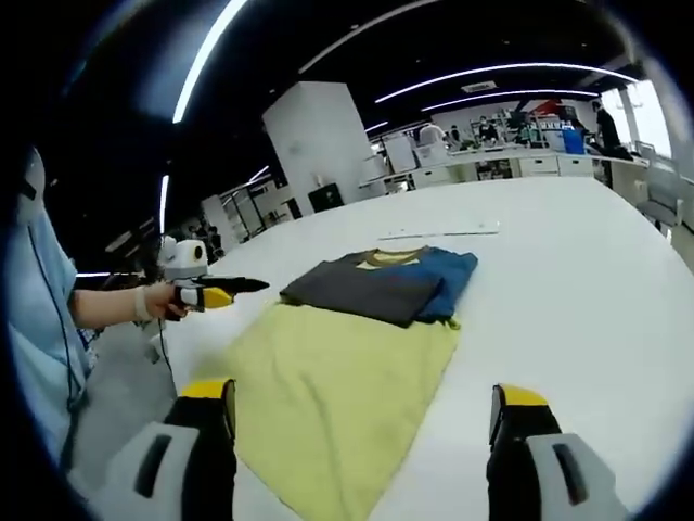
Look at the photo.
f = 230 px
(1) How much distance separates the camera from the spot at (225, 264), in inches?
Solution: 47.9 in.
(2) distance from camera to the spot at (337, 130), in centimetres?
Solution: 265.4 cm.
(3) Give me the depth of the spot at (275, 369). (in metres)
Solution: 0.267 m.
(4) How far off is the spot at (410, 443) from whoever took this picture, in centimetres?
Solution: 14.1 cm.
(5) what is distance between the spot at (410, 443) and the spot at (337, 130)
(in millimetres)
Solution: 3322 mm.
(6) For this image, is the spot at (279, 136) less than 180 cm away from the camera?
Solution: No.
